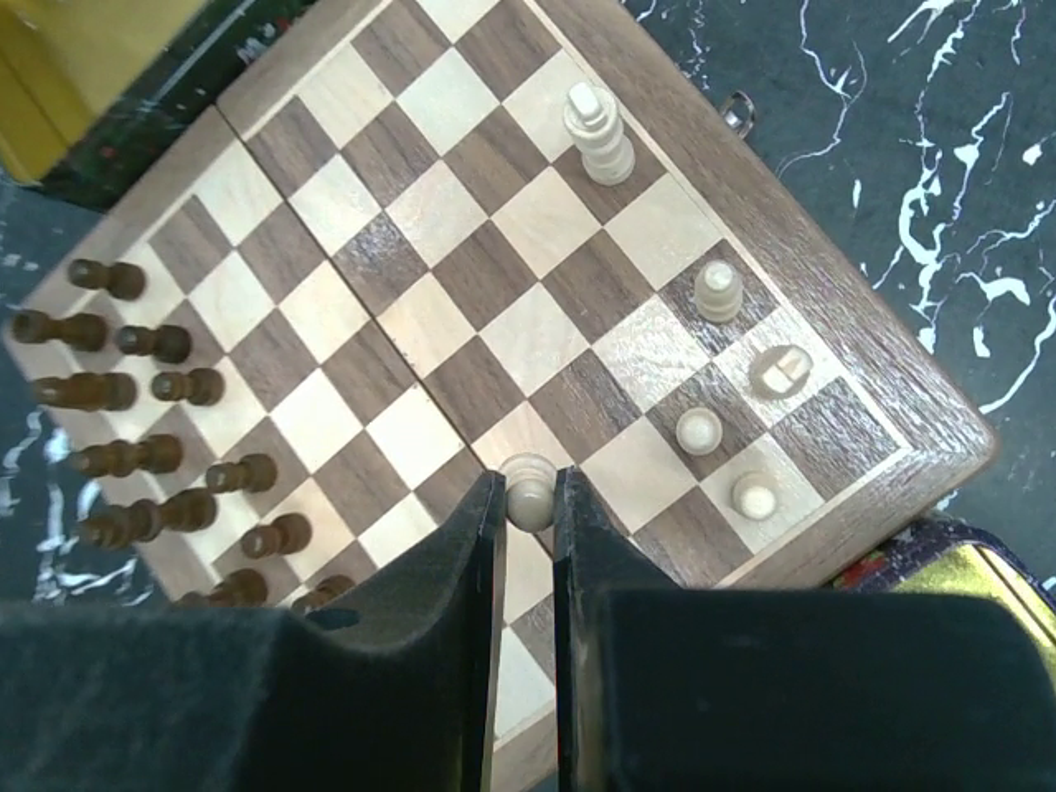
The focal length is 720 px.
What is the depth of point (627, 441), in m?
0.253
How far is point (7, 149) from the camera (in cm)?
27.8
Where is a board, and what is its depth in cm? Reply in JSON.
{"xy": [424, 292], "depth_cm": 26.9}
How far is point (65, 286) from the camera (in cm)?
30.4
